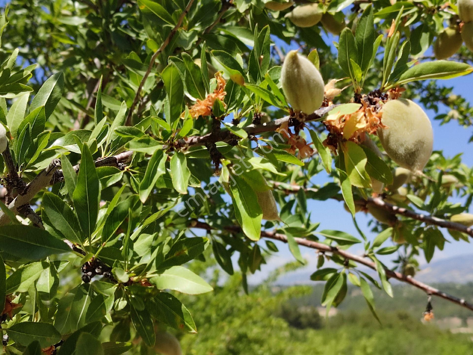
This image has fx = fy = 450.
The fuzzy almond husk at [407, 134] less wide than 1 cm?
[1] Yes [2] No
[2]
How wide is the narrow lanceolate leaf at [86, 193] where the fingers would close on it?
1.3 cm
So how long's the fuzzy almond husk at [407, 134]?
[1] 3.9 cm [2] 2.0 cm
[1]
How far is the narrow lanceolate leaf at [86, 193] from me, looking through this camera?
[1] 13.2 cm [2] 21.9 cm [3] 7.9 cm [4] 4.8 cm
[2]
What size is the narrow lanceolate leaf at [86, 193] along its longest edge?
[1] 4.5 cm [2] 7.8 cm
[1]
